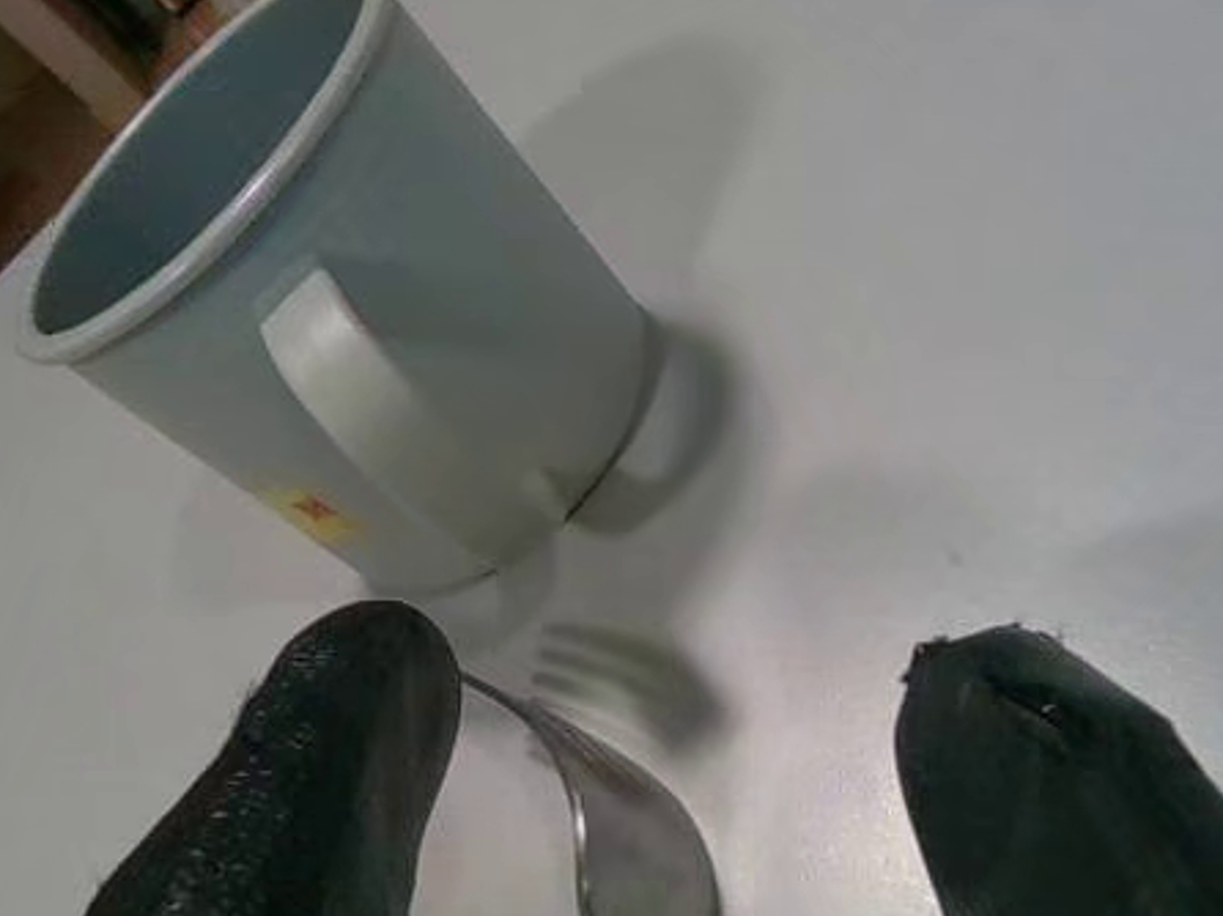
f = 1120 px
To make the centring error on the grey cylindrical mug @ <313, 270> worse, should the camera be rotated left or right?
right
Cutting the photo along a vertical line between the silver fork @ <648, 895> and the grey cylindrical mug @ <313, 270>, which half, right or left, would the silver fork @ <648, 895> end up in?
right
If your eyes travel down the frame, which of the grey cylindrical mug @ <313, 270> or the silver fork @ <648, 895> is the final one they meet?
the silver fork
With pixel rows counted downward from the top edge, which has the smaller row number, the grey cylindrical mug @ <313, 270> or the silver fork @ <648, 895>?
the grey cylindrical mug
